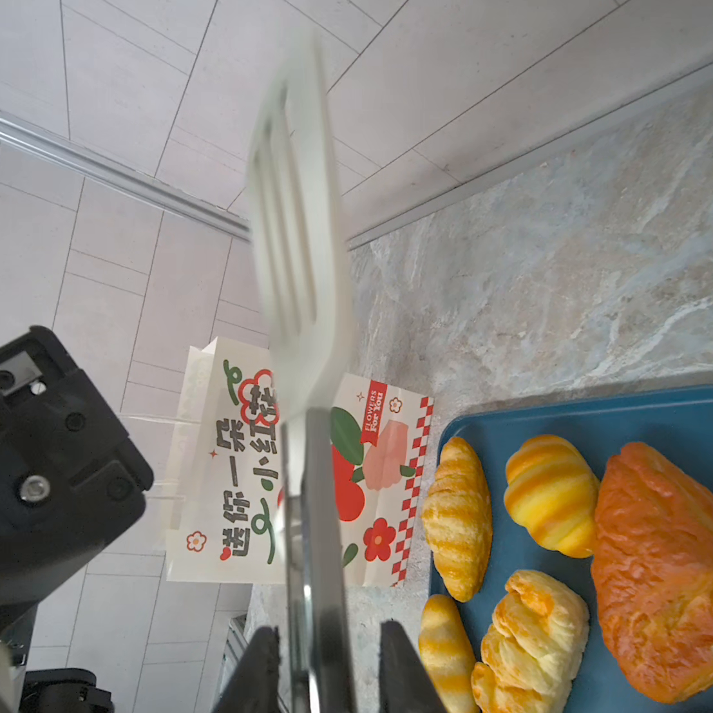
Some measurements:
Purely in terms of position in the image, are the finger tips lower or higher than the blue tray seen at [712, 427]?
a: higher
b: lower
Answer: b: lower
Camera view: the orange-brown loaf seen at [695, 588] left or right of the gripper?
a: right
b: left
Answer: a: right
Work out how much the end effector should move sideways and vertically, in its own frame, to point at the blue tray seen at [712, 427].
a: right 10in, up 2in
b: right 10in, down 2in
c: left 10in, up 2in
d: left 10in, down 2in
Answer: b: right 10in, down 2in
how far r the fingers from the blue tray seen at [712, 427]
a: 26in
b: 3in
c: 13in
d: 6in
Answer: c: 13in
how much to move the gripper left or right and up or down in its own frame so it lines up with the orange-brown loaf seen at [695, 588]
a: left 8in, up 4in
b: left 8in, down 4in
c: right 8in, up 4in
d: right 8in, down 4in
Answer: d: right 8in, down 4in
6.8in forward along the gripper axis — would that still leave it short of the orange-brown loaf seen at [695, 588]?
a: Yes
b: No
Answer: b: No
